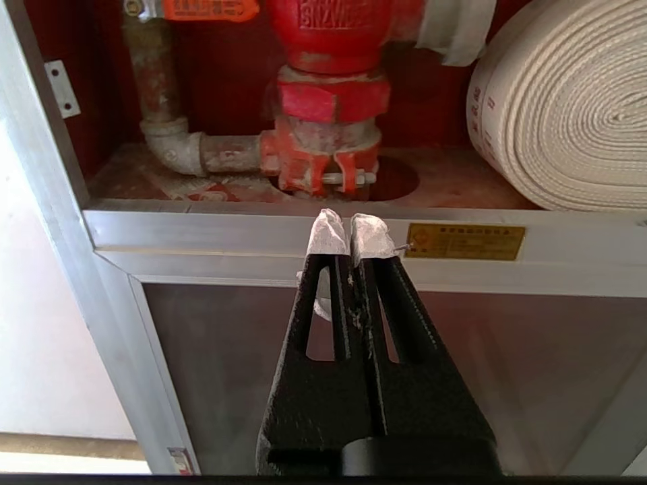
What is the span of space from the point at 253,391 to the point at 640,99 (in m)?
0.448

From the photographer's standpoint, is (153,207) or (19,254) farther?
(19,254)

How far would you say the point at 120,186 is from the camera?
0.401m

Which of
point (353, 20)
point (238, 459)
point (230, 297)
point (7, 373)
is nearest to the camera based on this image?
point (353, 20)

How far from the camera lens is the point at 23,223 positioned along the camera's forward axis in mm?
631

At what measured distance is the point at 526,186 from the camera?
363 millimetres

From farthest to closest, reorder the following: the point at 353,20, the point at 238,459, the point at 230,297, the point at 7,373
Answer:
the point at 7,373
the point at 238,459
the point at 230,297
the point at 353,20

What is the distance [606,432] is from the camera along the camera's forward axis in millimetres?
515

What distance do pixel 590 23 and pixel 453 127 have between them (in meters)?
0.178

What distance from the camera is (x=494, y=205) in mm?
384

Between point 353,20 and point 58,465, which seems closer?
point 353,20

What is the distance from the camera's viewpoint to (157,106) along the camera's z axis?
0.375 m

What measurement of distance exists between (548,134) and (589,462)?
1.496 feet

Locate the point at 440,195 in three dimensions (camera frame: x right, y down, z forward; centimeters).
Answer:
(10.7, -4.4, 40.3)

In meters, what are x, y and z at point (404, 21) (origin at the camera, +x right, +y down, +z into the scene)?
(0.058, -0.159, 0.314)

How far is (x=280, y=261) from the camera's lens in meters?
0.371

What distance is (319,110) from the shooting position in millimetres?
341

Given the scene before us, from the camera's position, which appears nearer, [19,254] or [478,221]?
[478,221]

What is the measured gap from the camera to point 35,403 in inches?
36.51

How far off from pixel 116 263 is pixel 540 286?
37.1cm

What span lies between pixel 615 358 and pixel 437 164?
261 mm

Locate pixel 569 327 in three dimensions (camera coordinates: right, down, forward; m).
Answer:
(0.230, 0.080, 0.411)

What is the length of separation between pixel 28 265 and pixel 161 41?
516mm
